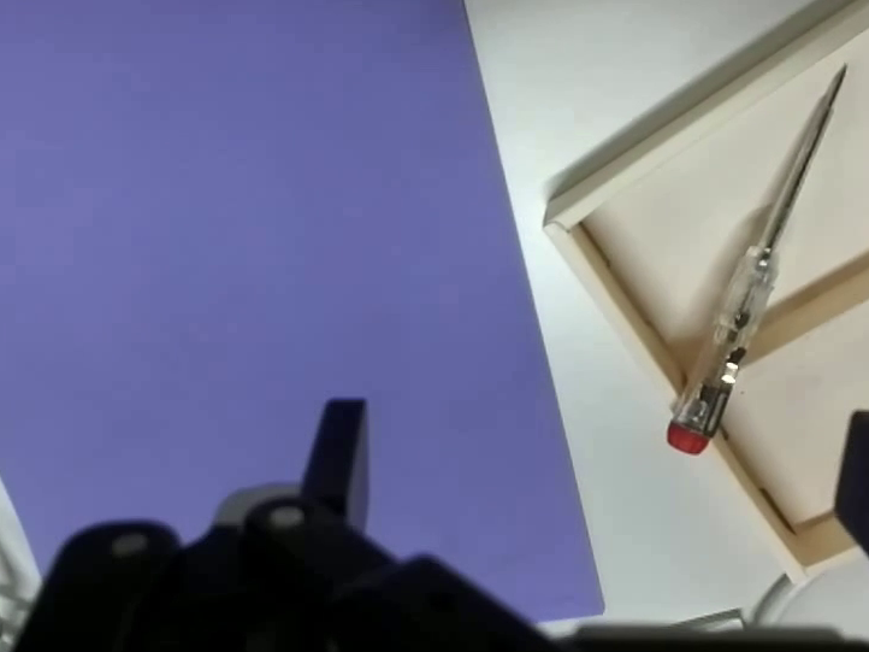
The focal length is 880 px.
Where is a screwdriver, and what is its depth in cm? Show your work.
Pixel: (714, 373)
Edge pixels: (684, 450), (822, 97)
Size in pixels = √((822 - 684)² + (450 - 97)²) = 379 px
Physical size ≈ 13.0 cm
Depth = focal length × physical size / size in pixels = 880 × 13.0 / 379 = 30.2 cm
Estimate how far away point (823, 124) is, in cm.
30.2
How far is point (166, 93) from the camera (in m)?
0.329
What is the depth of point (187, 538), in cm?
41.3
